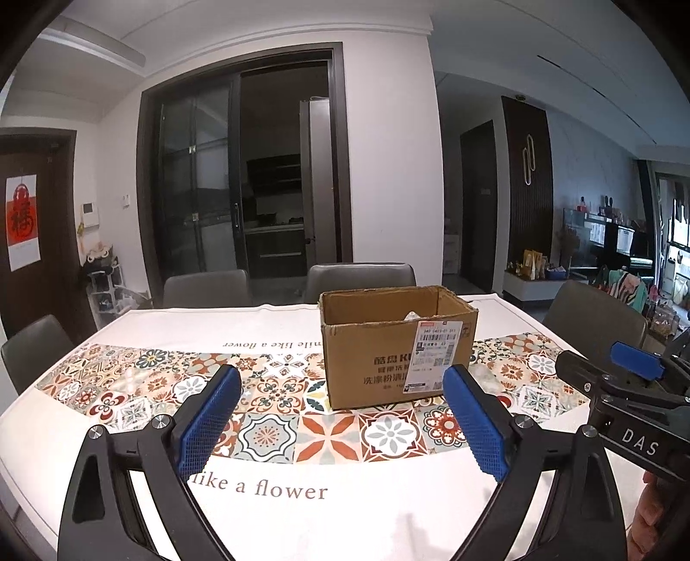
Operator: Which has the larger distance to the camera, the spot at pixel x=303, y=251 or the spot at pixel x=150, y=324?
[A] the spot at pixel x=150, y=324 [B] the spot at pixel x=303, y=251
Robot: [B] the spot at pixel x=303, y=251
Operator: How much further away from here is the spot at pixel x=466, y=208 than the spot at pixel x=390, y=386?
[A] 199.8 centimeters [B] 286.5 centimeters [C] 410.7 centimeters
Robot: [B] 286.5 centimeters
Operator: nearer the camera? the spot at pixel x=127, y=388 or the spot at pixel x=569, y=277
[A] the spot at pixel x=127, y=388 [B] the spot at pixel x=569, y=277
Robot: [A] the spot at pixel x=127, y=388
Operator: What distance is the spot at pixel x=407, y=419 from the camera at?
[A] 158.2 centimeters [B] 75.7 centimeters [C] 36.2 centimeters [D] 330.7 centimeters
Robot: [C] 36.2 centimeters
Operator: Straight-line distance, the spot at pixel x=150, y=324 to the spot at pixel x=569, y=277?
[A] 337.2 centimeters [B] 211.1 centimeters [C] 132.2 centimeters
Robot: [A] 337.2 centimeters
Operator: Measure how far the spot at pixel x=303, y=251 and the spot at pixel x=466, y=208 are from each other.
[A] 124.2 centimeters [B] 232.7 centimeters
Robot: [B] 232.7 centimeters
